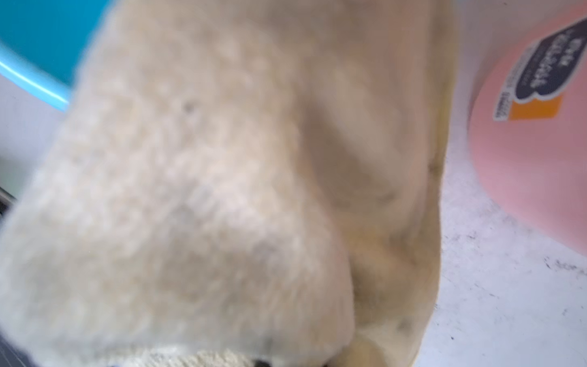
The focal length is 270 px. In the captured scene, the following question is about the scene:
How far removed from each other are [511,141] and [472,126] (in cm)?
7.4

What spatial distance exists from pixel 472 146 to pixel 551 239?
0.13 metres

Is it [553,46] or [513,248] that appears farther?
[513,248]

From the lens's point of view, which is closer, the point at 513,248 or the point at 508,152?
the point at 508,152

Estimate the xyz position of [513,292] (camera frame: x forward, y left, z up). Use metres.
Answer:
(0.287, -0.230, -0.107)

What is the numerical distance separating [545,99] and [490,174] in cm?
8.7

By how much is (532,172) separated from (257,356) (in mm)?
186

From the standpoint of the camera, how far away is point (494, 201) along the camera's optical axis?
0.28 metres

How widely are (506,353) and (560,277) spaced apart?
0.09 metres

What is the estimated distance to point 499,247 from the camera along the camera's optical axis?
0.28 metres

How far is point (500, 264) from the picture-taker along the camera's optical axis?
28.5cm

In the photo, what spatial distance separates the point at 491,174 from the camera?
0.23 meters

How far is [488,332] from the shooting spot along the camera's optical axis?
0.29 m

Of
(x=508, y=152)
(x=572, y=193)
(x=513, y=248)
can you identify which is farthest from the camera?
(x=513, y=248)

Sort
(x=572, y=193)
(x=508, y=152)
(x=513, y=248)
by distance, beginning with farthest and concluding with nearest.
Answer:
(x=513, y=248) → (x=508, y=152) → (x=572, y=193)

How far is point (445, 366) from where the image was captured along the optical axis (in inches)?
11.86

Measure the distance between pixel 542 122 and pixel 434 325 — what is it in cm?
22.6

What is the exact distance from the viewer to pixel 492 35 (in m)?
0.26

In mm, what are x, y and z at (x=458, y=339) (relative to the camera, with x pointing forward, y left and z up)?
(297, -180, -159)

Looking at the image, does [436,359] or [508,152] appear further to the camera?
[436,359]

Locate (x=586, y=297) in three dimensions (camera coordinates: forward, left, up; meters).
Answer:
(0.283, -0.301, -0.110)

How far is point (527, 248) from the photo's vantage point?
0.923 feet

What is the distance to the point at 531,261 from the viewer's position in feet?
0.93
